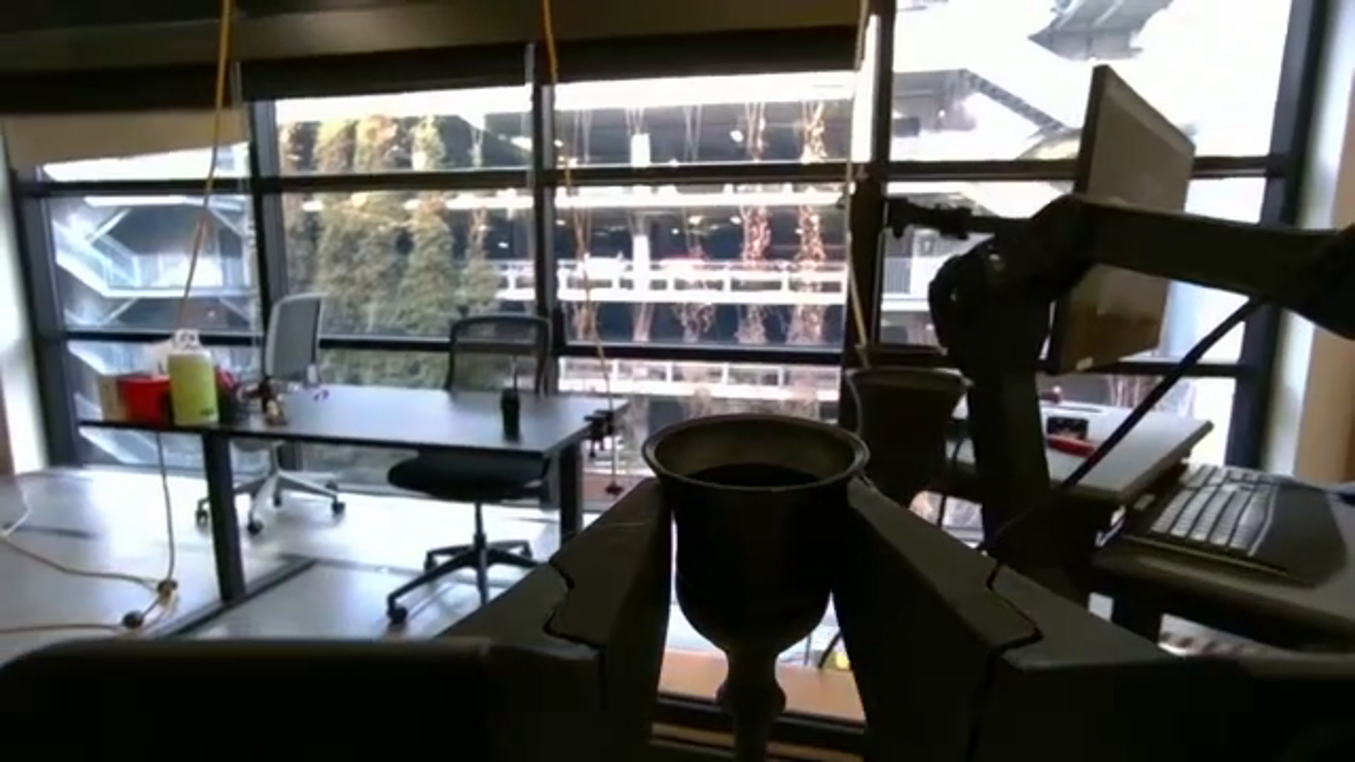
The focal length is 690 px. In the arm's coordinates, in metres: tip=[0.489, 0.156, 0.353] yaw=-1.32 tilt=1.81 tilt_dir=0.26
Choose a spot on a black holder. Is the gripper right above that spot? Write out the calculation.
Black holder: pixel (742, 581)
Spot straight below the gripper: (742, 665)
Gap right in the image: about -0.002 m
Gap up in the image: about -0.011 m, after correcting for the viewing angle (in raw pixels, the point is above the landing spot)
Image right, in the arm's axes = (cos(yaw), sin(yaw)) = (cos(-1.32), sin(-1.32)) = (0.248, -0.969)
Image up, in the arm's axes = (-sin(yaw), cos(yaw)) = (0.969, 0.248)
Move = gap right * image right + gap up * image up = -0.002 * (0.248, -0.969) + (-0.011) * (0.969, 0.248) = (-0.011, -0.001) m
New position = tip + move = (0.489, 0.156) + (-0.011, -0.001) = (0.478, 0.155) m
Distance to move = sqrt((-0.011)^2 + (-0.001)^2) = 0.011 m
Lined up (within 0.02 m)? 0.011 < 0.02, so yes
